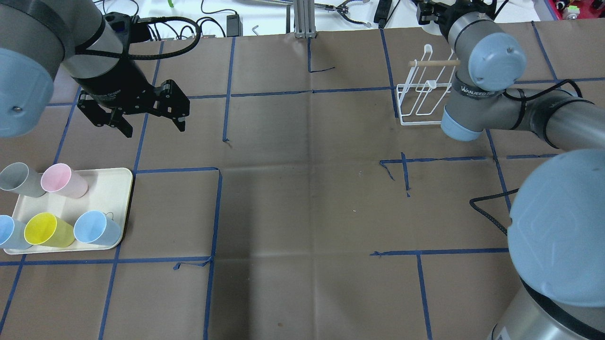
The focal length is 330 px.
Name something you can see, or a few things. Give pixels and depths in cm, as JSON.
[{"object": "black power adapter", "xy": [234, 25], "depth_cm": 121.0}]
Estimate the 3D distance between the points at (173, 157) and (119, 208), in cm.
19.0
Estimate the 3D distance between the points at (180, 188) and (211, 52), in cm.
47.4
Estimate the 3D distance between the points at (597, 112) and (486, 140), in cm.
45.3
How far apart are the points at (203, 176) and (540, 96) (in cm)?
76.1
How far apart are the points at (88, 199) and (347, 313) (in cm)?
72.2
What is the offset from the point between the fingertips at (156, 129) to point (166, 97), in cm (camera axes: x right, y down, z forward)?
5.5, -3.5, -8.8
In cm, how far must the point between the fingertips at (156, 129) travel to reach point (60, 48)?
26.3
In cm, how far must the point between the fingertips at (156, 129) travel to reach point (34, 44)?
29.3
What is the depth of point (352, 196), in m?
0.841
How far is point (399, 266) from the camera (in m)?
0.767
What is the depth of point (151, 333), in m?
0.739
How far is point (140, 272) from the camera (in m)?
0.795
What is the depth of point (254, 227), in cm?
82.4
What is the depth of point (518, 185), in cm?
82.9
